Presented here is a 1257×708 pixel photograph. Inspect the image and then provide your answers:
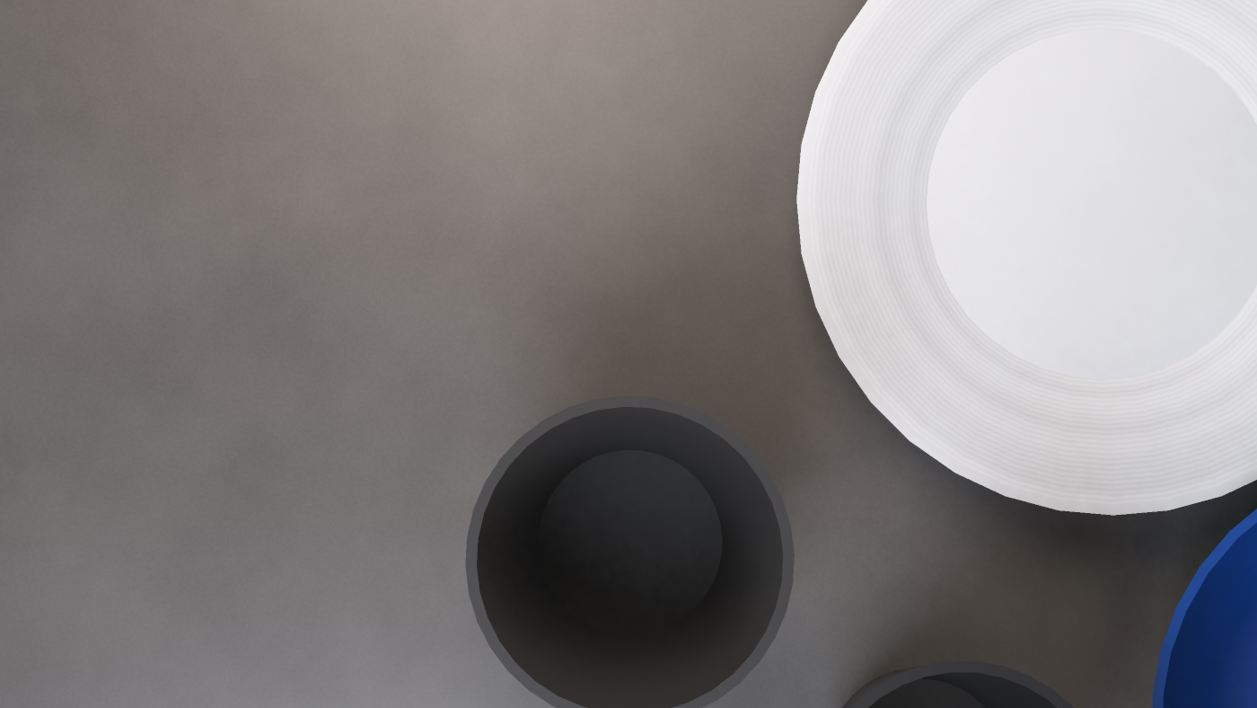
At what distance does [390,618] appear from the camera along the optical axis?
0.689 metres

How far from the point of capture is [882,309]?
2.224 ft

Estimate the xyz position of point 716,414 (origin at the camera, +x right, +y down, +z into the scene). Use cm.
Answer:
(2.7, 1.8, 69.1)

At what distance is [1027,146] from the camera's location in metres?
0.688

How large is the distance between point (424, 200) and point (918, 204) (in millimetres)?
148

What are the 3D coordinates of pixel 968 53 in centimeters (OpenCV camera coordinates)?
(10.2, -9.0, 68.5)

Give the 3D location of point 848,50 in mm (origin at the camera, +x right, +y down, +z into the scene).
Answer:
(65, -89, 674)

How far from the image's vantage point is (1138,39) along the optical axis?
689 mm

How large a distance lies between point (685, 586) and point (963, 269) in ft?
0.414

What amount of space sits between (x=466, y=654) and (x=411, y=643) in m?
0.017

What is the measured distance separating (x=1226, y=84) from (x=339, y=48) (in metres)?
0.267

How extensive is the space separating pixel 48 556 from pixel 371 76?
174mm

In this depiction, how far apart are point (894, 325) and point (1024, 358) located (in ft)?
0.137

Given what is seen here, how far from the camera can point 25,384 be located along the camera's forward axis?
2.268ft

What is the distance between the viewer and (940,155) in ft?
2.257

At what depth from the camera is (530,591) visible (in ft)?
2.170

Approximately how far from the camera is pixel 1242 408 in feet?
2.223

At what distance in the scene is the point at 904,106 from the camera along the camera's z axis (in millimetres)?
682
